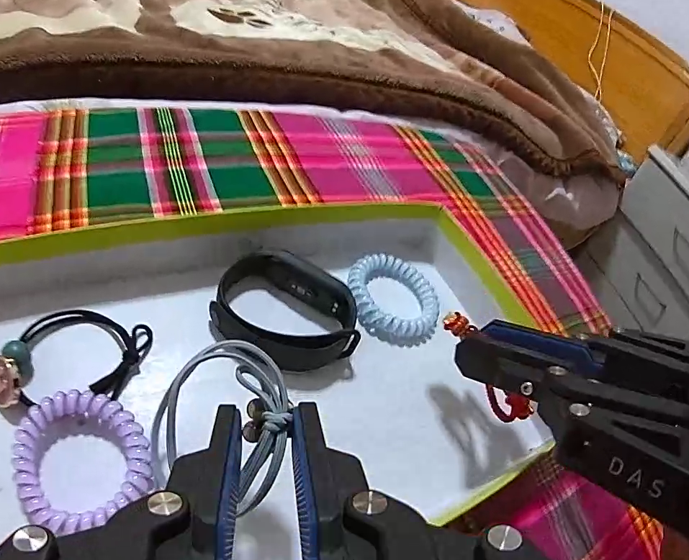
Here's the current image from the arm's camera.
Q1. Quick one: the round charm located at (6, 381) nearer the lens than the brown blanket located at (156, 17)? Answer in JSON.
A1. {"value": true}

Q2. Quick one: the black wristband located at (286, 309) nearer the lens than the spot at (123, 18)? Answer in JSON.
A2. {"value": true}

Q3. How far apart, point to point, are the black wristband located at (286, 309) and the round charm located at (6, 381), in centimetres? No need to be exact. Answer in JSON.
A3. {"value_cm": 13}

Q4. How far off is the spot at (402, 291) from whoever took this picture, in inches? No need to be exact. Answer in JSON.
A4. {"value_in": 10}

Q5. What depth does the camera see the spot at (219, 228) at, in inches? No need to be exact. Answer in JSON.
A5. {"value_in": 8}

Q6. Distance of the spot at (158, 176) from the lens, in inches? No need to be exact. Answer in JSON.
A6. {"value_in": 10}

